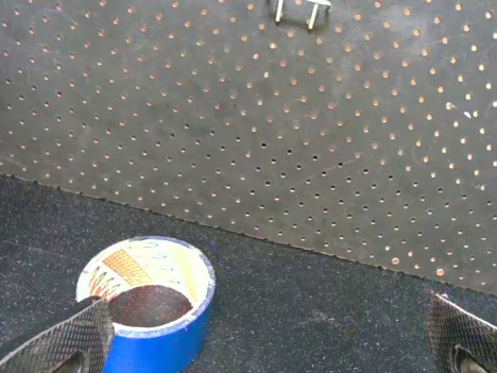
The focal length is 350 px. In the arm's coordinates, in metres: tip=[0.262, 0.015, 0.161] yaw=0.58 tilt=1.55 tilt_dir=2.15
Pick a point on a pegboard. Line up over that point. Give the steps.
Pegboard: pixel (383, 138)
Where the gripper would land: below the picture
Offset right in the picture ≈ 0.110 m
Offset up in the picture ≈ 0.244 m
Picture right, in the arm's axes = (cos(yaw), sin(yaw)) = (cos(0.58), sin(0.58)) = (0.836, 0.548)
Picture up, in the arm's axes = (-sin(yaw), cos(yaw)) = (-0.548, 0.836)
Move = offset right · picture right + offset up · picture up = 0.110 · (0.836, 0.548) + 0.244 · (-0.548, 0.836) = (-0.042, 0.264) m
Goal = tip + move = (0.262, 0.015) + (-0.042, 0.264) = (0.220, 0.279) m
Distance to move = √((-0.042)² + 0.264²) = 0.267 m
Lined up already (within 0.02 m)? 0.267 ≥ 0.02, so no
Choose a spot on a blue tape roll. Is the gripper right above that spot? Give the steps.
Blue tape roll: pixel (155, 351)
Where the gripper would land: below the picture
Offset right in the picture ≈ -0.045 m
Offset up in the picture ≈ 0.061 m
Picture right, in the arm's axes = (cos(yaw), sin(yaw)) = (cos(0.58), sin(0.58)) = (0.836, 0.548)
Picture up, in the arm's axes = (-sin(yaw), cos(yaw)) = (-0.548, 0.836)
Move = offset right · picture right + offset up · picture up = -0.045 · (0.836, 0.548) + 0.061 · (-0.548, 0.836) = (-0.071, 0.026) m
Goal = tip + move = (0.262, 0.015) + (-0.071, 0.026) = (0.191, 0.041) m
Distance to move = √((-0.071)² + 0.026²) = 0.076 m
Lined up (within 0.02 m)? 0.076 ≥ 0.02, so no
